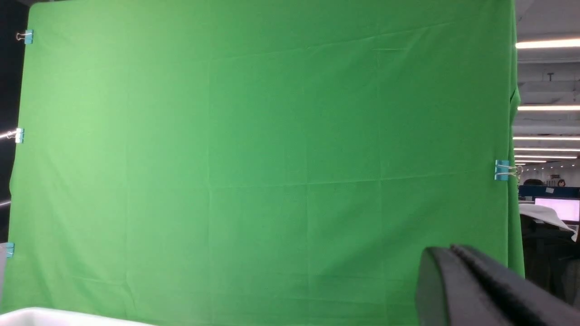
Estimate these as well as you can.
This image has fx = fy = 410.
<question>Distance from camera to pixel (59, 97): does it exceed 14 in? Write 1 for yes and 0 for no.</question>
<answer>1</answer>
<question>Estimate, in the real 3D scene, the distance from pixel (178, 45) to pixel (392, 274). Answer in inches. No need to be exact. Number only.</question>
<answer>21</answer>
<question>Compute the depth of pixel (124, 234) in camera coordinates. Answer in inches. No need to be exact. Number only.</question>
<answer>30</answer>
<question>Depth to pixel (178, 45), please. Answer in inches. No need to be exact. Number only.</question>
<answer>29</answer>
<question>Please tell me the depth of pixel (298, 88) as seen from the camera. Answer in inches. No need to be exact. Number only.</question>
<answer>26</answer>
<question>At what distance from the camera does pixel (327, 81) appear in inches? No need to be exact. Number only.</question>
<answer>25</answer>
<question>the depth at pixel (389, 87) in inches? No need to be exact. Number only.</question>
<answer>24</answer>
